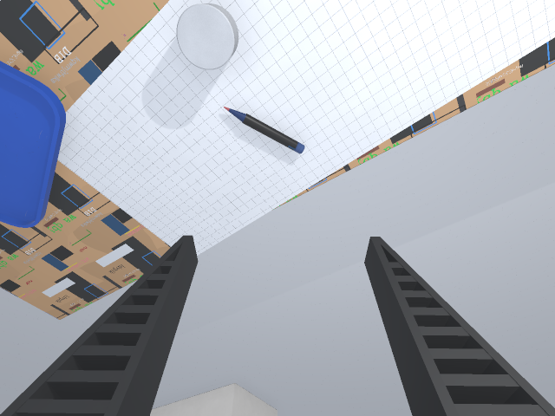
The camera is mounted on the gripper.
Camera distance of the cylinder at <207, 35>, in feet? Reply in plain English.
Maybe 0.9 feet.
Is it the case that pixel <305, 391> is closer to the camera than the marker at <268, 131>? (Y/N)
N.
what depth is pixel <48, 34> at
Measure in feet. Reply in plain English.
I'd estimate 1.1 feet.
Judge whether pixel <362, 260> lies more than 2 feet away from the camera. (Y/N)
Y.
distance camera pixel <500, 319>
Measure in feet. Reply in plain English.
Maybe 5.5 feet.
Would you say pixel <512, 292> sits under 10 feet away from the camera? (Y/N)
Y.
